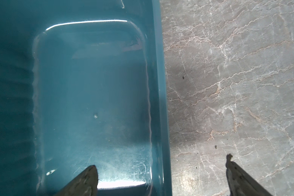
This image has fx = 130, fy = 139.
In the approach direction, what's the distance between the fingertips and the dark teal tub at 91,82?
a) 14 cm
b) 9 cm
b
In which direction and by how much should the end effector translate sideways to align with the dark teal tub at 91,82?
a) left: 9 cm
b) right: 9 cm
a
